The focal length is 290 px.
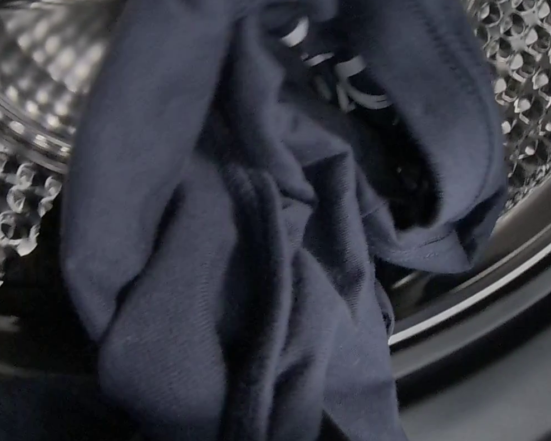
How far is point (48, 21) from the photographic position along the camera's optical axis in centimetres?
15.3

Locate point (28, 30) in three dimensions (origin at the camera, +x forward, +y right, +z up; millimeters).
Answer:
(151, -190, 154)

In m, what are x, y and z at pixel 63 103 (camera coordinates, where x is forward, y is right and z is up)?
(0.212, -0.194, 0.110)

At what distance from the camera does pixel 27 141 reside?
199 millimetres

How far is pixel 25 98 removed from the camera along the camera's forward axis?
0.191 m

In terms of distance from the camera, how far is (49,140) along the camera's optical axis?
21.7 cm

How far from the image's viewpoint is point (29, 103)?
19.4 centimetres

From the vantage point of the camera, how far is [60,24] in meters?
0.159

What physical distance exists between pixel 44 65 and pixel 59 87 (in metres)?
0.025

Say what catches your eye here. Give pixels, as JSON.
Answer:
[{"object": "cloth", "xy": [235, 215]}]

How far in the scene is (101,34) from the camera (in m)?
0.181

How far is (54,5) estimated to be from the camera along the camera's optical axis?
14.3 centimetres
